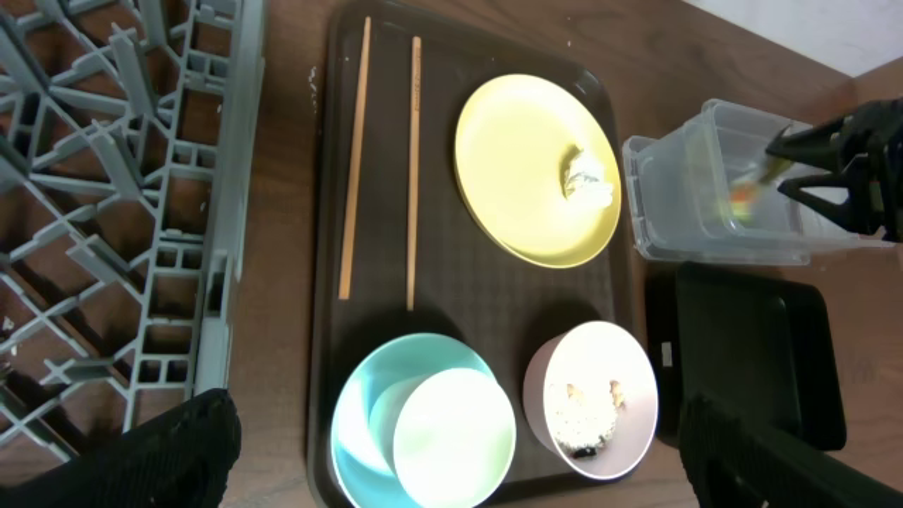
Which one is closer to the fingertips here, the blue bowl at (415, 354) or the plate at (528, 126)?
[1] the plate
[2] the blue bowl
[2] the blue bowl
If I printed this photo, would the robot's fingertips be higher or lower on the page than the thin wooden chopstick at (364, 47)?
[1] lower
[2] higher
[1] lower
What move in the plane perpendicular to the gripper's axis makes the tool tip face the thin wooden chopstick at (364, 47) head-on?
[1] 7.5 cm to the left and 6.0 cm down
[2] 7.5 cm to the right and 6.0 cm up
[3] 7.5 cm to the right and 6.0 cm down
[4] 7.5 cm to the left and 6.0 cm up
[4] 7.5 cm to the left and 6.0 cm up
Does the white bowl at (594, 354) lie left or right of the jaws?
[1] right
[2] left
[1] right
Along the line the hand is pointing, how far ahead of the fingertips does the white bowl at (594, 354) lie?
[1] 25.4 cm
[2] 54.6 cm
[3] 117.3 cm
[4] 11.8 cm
[1] 25.4 cm
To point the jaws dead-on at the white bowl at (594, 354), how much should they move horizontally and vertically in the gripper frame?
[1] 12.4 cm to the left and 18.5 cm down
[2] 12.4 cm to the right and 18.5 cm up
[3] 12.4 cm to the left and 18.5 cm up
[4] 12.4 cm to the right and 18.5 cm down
[4] 12.4 cm to the right and 18.5 cm down
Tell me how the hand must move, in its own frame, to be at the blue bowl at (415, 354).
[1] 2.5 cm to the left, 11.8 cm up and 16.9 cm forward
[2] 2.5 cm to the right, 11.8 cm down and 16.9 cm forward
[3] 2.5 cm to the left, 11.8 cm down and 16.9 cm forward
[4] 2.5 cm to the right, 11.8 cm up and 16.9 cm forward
[3] 2.5 cm to the left, 11.8 cm down and 16.9 cm forward
